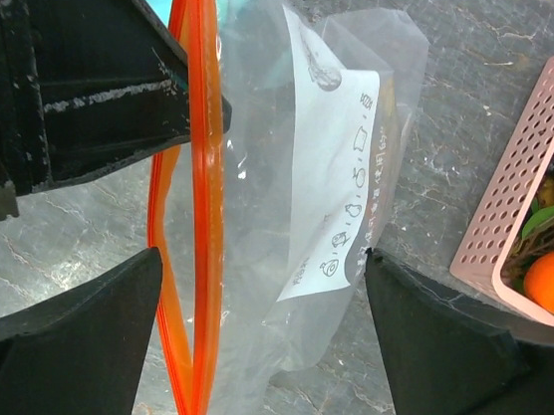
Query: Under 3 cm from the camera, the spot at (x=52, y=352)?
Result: No.
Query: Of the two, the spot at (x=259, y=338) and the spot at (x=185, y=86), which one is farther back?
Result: The spot at (x=259, y=338).
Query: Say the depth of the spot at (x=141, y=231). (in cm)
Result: 36.2 cm.
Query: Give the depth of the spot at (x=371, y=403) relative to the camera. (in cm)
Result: 37.2 cm.
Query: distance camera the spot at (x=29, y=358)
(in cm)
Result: 6.4 cm.
